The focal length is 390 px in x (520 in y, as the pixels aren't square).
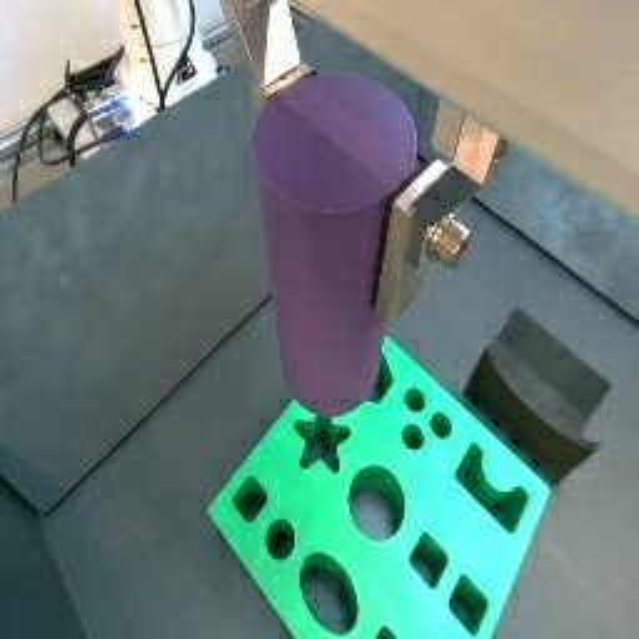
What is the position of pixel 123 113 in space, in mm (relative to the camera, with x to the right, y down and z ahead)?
(-311, -259, 641)

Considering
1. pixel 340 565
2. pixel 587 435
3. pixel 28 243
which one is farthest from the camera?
pixel 587 435

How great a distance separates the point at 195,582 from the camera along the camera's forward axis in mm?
374

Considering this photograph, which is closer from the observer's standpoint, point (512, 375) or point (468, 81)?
point (468, 81)

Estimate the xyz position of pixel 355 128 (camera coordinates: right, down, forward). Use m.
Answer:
(0.013, -0.044, 0.117)

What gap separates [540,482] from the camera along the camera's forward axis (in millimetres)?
371

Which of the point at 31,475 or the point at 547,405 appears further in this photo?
the point at 547,405

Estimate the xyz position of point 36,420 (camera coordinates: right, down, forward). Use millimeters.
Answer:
(-273, 73, 384)

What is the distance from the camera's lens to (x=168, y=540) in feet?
1.280

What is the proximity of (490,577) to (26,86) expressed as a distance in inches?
34.53

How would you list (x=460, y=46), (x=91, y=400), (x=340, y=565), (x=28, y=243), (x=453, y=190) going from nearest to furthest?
(x=460, y=46) < (x=453, y=190) < (x=340, y=565) < (x=28, y=243) < (x=91, y=400)

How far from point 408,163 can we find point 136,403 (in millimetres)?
409

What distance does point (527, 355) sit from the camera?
47.7 centimetres

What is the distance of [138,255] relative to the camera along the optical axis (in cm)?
43.0

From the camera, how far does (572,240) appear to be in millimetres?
558

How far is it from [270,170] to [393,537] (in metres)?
0.307

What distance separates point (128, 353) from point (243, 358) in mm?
131

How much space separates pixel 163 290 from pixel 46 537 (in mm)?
220

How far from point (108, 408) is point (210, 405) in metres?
0.108

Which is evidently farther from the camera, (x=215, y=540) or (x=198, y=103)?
(x=198, y=103)

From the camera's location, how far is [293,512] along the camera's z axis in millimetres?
356

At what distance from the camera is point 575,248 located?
55.3cm

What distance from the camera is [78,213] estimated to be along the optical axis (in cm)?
39.2
